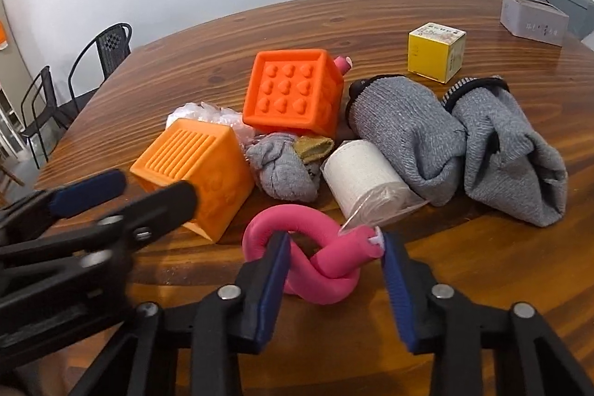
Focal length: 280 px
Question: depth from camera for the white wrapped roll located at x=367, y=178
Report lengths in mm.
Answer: Roughly 141 mm.

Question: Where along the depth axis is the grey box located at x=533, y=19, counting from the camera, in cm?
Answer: Roughly 32.0 cm.

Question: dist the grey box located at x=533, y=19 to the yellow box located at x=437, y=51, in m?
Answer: Roughly 0.264 m.

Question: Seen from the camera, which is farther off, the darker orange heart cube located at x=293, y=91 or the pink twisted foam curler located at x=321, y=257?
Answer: The darker orange heart cube.

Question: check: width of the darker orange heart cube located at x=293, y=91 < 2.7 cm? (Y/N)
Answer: N.

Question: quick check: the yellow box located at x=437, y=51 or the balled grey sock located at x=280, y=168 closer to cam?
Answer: The balled grey sock.

